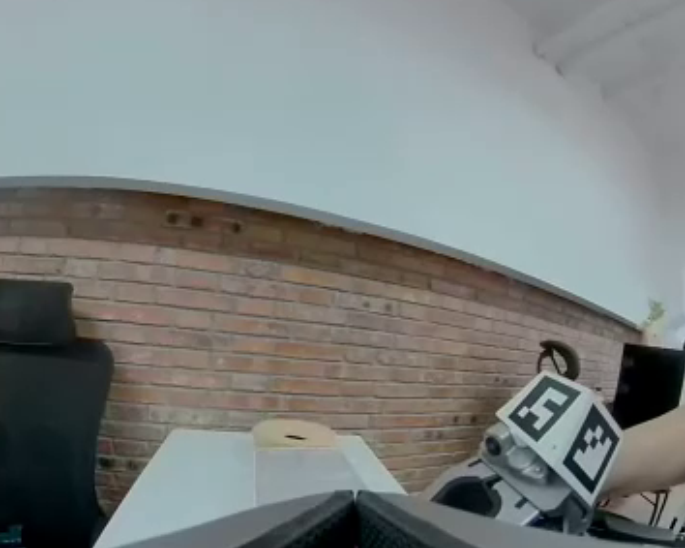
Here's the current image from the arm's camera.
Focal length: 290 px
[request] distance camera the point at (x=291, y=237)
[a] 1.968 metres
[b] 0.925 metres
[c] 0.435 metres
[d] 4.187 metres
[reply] [b]
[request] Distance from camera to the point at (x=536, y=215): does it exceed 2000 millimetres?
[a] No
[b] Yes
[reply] [a]
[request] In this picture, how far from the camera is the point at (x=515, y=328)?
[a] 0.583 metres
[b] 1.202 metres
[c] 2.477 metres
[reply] [b]
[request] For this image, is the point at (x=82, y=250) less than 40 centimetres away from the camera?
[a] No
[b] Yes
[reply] [a]
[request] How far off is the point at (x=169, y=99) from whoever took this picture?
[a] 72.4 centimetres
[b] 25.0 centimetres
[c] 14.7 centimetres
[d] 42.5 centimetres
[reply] [a]
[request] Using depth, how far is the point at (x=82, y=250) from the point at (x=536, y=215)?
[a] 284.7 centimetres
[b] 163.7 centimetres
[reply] [b]
